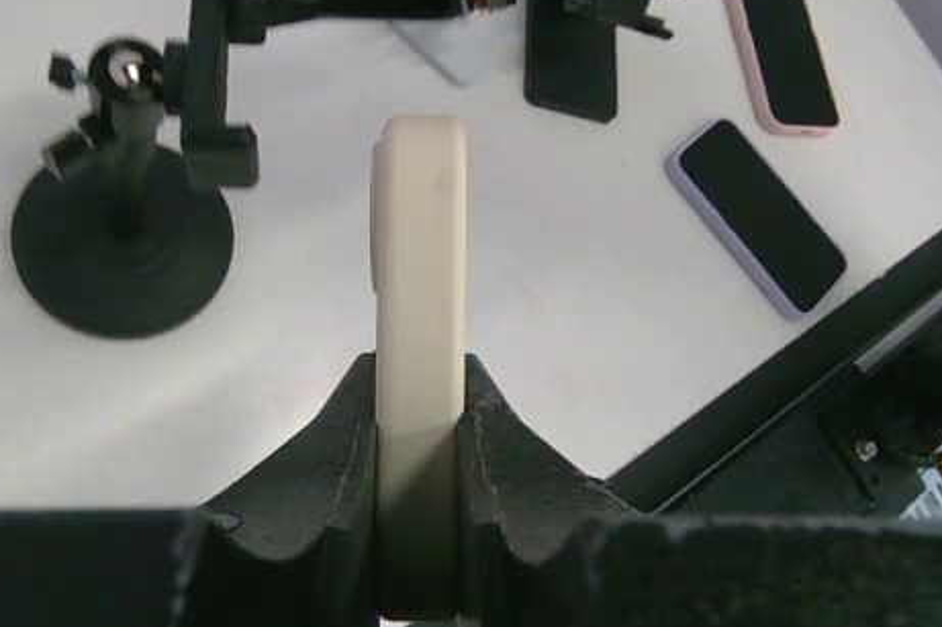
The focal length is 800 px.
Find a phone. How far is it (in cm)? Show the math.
Pixel: (718, 168)
Edge pixels: (691, 139), (823, 297)
Size in pixels = sqrt((823 - 691)^2 + (297 - 139)^2) = 206 px
Actual size: about 14.8 cm
Distance from the camera = focal length * actual size / size in pixels = 800 * 14.8 / 206 = 57.5 cm
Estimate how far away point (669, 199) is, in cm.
56.8
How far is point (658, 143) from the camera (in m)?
0.58
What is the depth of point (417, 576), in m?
0.11
